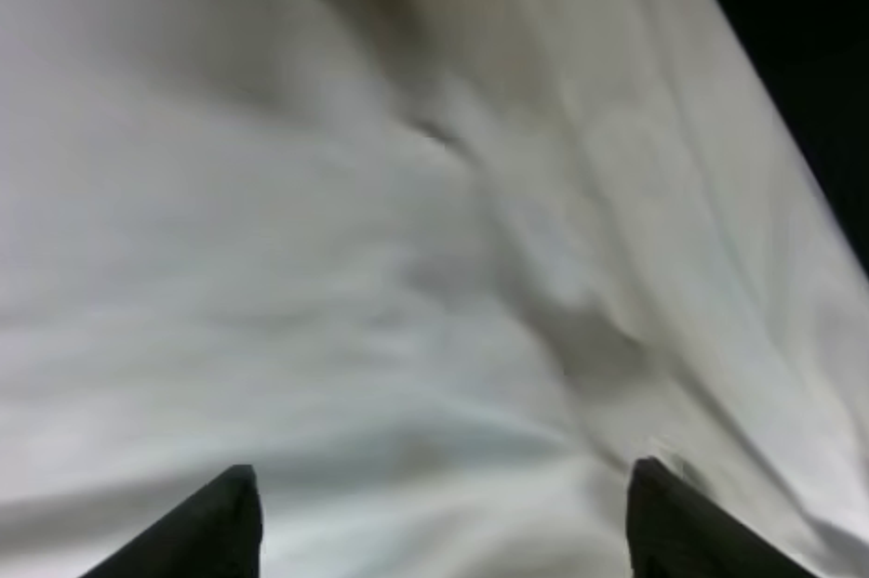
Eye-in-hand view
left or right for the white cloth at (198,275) left
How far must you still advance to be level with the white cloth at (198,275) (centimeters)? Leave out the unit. 9.1
